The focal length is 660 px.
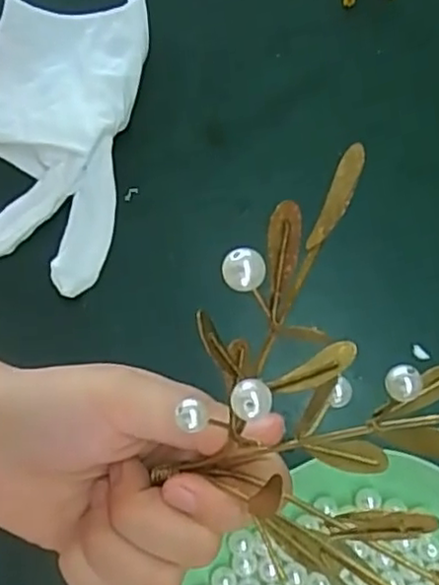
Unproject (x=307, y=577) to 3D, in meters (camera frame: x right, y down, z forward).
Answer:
(0.033, 0.106, 0.259)

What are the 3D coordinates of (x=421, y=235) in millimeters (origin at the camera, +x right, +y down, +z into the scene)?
(94, -27, 309)

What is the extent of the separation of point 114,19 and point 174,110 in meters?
0.06

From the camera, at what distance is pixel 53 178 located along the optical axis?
0.31m

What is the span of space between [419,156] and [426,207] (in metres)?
0.03

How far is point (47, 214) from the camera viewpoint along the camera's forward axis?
1.020 ft

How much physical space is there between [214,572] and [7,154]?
0.694 ft

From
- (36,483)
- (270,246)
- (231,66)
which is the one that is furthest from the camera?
(231,66)

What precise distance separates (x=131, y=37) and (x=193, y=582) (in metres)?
0.26

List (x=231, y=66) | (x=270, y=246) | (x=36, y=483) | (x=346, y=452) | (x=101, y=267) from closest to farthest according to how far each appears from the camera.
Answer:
(x=270, y=246)
(x=346, y=452)
(x=36, y=483)
(x=101, y=267)
(x=231, y=66)

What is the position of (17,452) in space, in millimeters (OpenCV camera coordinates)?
(-67, 53, 224)

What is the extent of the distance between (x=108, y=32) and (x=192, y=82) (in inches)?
2.01

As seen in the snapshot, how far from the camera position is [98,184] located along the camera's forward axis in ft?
1.03

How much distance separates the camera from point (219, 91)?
336 mm

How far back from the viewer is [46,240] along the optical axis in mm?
311

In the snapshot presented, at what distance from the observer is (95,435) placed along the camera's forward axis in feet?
0.71

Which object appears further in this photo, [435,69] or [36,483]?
[435,69]

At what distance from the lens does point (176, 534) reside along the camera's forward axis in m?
0.21

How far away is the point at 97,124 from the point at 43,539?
0.589ft

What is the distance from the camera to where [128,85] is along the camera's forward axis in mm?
325

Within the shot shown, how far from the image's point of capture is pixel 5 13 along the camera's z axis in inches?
13.05

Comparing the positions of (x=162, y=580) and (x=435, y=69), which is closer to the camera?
(x=162, y=580)
